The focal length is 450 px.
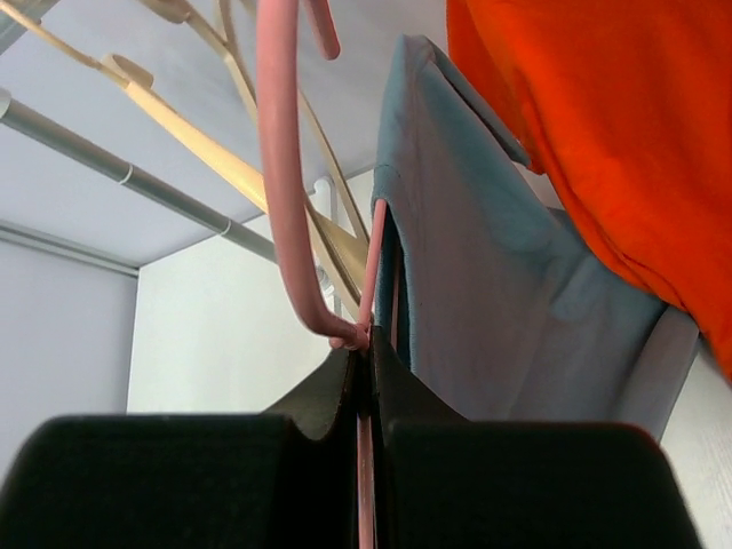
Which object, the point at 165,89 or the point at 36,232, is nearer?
the point at 165,89

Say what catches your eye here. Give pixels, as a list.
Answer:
- pink hanger (280,172)

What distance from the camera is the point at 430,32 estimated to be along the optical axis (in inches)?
21.13

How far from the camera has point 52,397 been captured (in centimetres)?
81.4

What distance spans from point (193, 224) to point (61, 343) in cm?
34.0

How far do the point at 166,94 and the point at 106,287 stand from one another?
56.6cm

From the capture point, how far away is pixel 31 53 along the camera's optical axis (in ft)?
1.633

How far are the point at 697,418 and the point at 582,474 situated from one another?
1.792 feet

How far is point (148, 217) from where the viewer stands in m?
0.839

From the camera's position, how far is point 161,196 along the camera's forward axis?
1.381 feet

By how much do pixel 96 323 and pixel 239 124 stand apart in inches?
22.66

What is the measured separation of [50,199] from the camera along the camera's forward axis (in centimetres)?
75.3

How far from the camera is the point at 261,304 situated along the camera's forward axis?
2.615 feet

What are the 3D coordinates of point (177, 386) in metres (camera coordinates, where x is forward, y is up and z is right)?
(0.850, -0.206, -0.370)

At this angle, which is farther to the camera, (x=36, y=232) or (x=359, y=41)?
(x=36, y=232)

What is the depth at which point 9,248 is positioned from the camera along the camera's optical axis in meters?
0.817

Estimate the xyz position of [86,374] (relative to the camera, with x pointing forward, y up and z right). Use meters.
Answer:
(0.882, -0.192, -0.568)

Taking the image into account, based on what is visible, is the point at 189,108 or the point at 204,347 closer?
the point at 189,108
